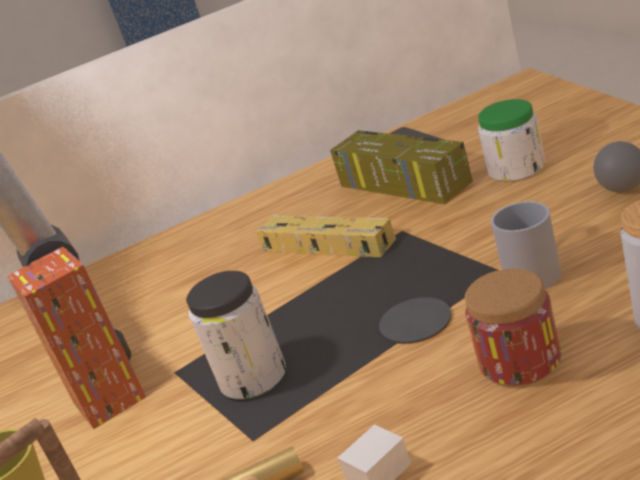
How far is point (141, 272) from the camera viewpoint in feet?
4.753

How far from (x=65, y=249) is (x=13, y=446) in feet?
1.134

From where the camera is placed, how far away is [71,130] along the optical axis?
1.496m

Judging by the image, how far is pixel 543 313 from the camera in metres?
0.944

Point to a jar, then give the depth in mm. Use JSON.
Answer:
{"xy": [235, 334], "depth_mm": 1042}

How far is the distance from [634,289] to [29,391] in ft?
2.513

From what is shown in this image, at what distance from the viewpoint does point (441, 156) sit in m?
1.340

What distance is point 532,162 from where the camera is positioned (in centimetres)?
134.0

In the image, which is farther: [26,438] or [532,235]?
[532,235]

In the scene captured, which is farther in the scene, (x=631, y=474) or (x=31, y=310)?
(x=31, y=310)

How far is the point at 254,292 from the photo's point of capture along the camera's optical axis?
1063 mm

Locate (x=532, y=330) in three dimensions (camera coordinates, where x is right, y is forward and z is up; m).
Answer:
(0.210, 0.940, -0.089)

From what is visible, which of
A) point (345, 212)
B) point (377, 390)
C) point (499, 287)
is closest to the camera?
point (499, 287)

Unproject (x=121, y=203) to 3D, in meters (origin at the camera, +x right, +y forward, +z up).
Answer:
(-0.327, 1.569, 0.060)

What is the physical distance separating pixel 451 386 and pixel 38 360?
60.5 centimetres

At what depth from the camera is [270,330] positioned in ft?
3.548

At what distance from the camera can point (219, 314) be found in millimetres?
1032

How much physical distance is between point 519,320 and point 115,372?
480 millimetres
